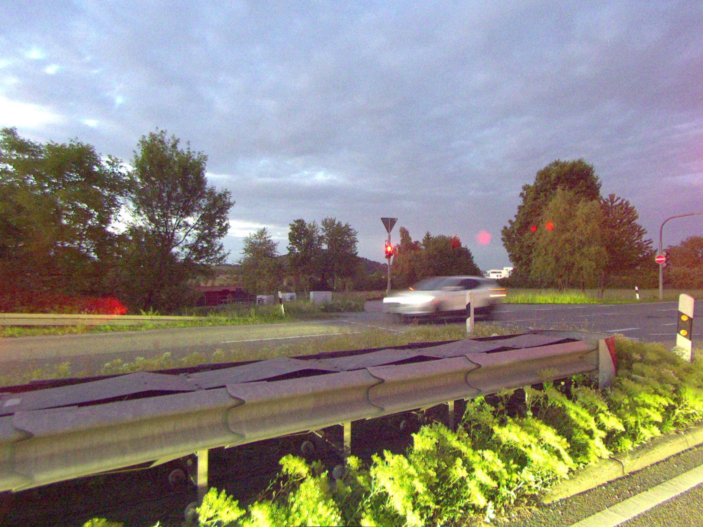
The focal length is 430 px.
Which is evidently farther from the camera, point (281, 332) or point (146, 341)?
point (281, 332)

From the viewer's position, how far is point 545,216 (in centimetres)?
3397

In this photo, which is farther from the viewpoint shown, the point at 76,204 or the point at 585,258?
the point at 585,258

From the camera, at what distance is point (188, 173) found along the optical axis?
1647 centimetres

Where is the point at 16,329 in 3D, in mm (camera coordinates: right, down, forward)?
(-9335, 1764, 11673)

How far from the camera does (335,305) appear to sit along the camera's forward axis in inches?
785

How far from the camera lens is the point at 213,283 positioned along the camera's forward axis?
241ft

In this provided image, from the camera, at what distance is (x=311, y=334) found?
11.7m

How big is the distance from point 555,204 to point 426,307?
24.1 m

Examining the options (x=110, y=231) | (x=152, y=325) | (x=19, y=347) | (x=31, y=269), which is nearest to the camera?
(x=19, y=347)

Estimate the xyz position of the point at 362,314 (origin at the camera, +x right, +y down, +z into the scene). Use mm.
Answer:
(480, 2169, 19165)

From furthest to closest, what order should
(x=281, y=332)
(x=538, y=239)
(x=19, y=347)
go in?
(x=538, y=239) > (x=281, y=332) > (x=19, y=347)

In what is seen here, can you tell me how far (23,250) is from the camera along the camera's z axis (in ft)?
50.8

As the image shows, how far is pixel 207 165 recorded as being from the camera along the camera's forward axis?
16.7m

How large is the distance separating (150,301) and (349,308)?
860 cm

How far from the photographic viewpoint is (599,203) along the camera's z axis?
3897 centimetres

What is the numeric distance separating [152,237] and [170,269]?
1.46 m

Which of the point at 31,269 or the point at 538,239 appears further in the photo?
the point at 538,239

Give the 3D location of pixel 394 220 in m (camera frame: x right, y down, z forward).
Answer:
(2.02, -1.95, 20.75)

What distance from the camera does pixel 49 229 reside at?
14.3 meters

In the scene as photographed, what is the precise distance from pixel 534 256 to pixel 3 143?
123 ft

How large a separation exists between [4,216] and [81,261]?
277 centimetres

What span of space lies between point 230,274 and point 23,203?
5885cm
